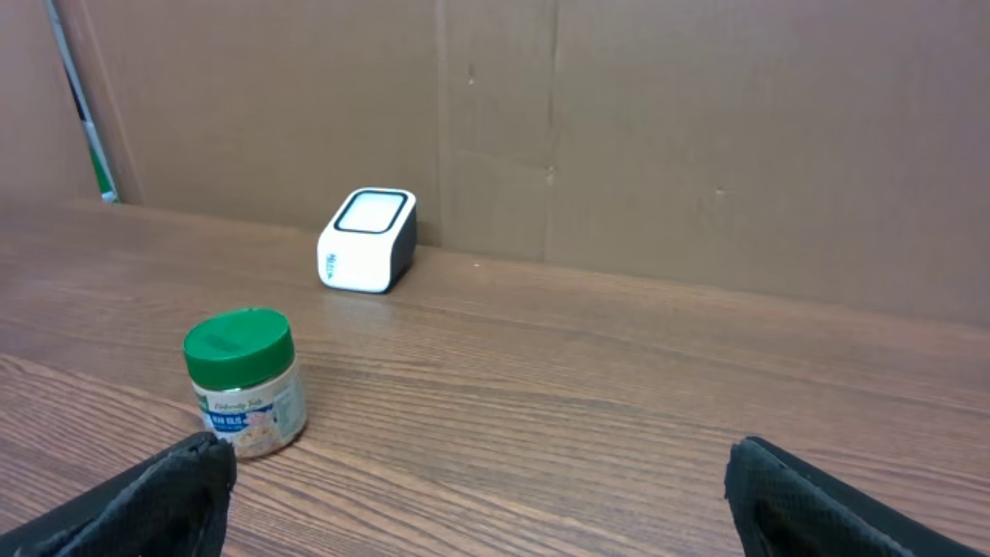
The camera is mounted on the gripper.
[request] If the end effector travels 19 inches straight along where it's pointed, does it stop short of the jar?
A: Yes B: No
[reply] B
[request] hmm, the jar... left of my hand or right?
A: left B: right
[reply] A
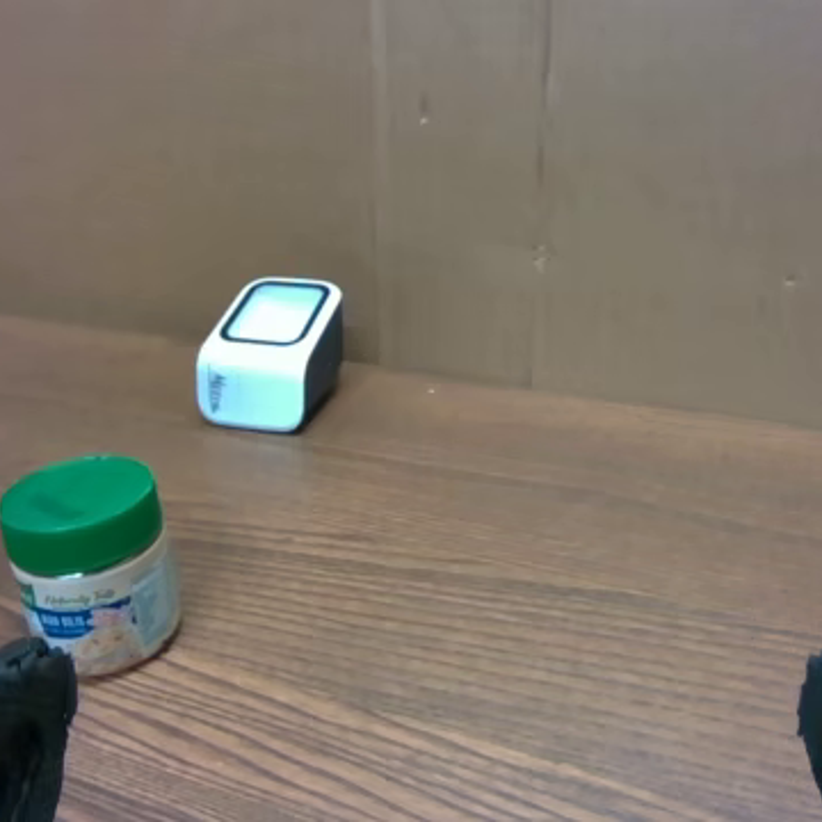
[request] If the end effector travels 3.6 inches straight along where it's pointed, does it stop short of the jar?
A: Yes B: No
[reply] A
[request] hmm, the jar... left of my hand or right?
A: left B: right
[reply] A
